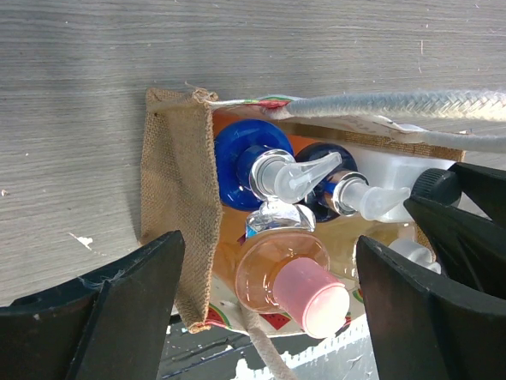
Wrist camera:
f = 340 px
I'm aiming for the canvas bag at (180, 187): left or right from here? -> left
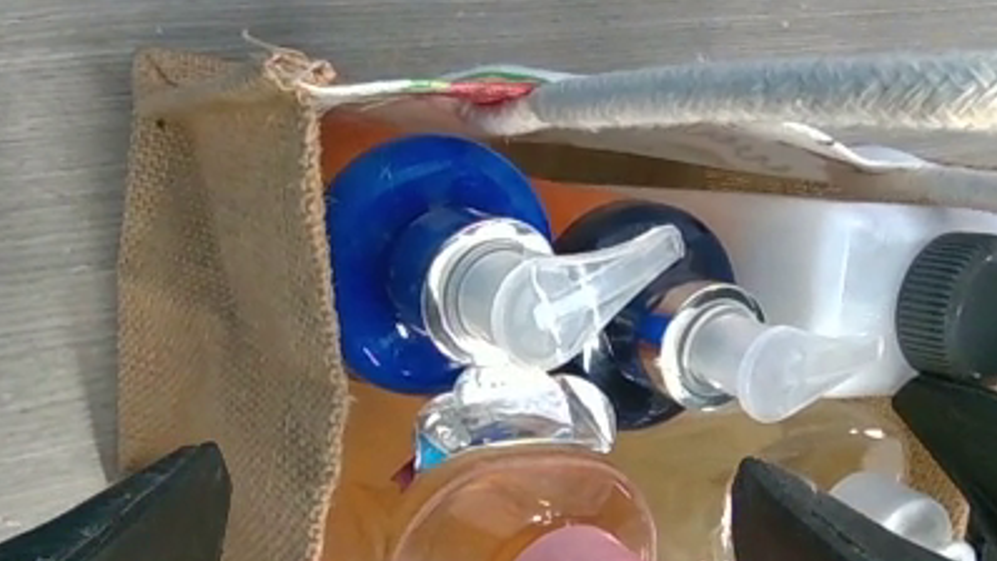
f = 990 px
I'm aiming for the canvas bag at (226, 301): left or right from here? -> left
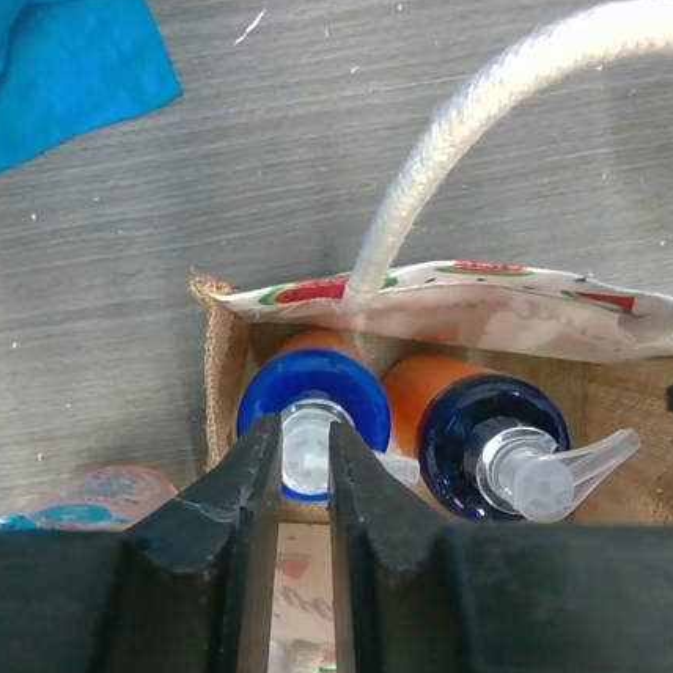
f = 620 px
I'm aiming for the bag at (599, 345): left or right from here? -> right
